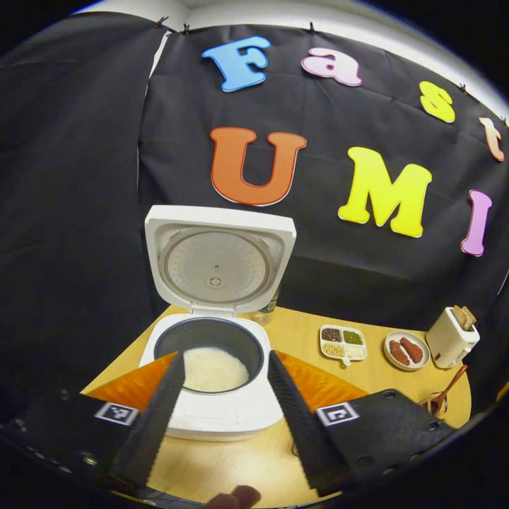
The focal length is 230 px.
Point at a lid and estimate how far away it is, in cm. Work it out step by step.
Location: (218, 248)
Edge pixels: (149, 255), (285, 267)
Size in pixels = sqrt((285 - 149)**2 + (267 - 255)**2) = 137 px
Real size ~ 22.3 cm
Depth = focal length * real size / size in pixels = 230 * 22.3 / 137 = 37.4 cm
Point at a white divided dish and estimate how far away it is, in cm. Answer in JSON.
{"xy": [331, 347], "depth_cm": 52.2}
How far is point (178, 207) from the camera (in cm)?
32.4
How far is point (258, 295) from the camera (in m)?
0.410
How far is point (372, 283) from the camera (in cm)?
67.5
